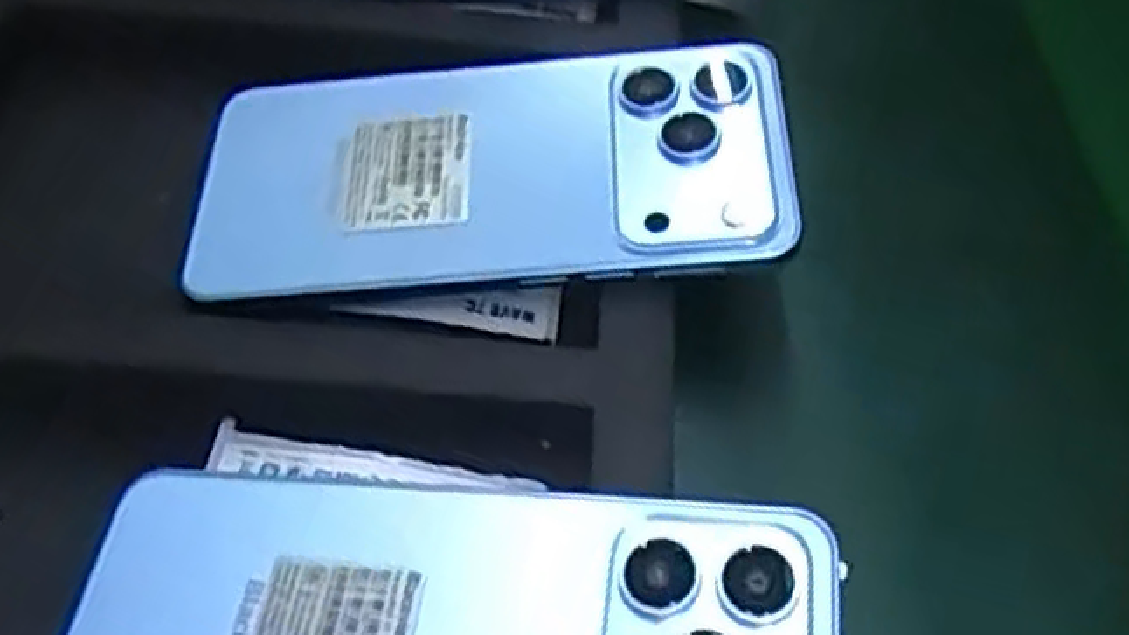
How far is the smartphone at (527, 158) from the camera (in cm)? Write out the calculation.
Edge pixels: (196, 203), (790, 150)
True span across the view ≈ 16.4 cm
Span in pixels = sqrt((790 - 196)^2 + (203 - 150)^2) = 596 px
Focal length ≈ 1150 px
Depth = focal length * true span / span in pixels = 1150 * 16.4 / 596 = 31.6 cm
